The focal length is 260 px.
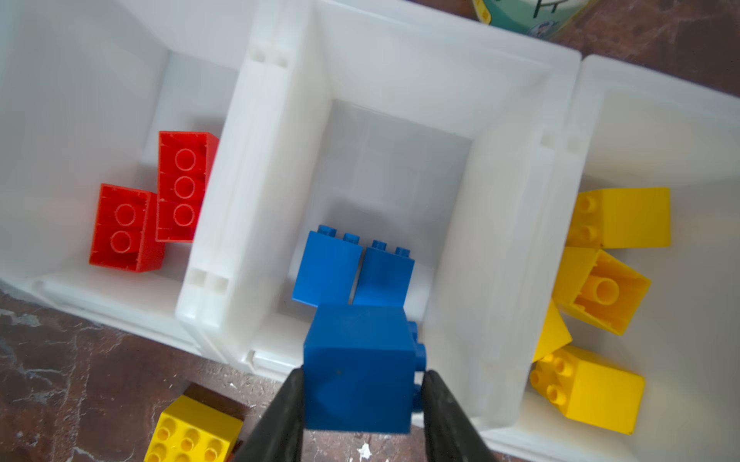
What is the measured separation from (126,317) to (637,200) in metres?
0.292

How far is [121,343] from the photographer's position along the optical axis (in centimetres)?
18.7

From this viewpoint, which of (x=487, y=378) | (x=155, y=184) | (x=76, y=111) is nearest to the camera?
(x=487, y=378)

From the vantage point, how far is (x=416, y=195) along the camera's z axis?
180 millimetres

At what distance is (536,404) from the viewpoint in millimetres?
162

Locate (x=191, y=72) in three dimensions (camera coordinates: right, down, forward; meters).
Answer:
(-0.119, -0.105, 0.183)

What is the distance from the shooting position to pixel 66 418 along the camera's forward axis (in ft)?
0.613

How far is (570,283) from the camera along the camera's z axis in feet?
0.462

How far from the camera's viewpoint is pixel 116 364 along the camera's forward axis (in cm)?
18.7

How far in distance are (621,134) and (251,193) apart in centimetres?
17.5

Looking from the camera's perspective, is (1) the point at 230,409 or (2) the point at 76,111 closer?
(2) the point at 76,111

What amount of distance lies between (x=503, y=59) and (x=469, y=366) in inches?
4.63

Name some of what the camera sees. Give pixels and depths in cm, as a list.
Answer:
- blue lego [359,360]: 8.7 cm

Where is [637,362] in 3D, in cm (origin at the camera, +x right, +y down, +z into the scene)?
(16.4, 7.2, 15.4)

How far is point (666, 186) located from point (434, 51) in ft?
0.547

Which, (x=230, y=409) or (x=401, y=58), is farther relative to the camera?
(x=230, y=409)

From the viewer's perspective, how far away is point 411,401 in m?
0.089

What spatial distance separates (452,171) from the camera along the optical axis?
0.179 metres
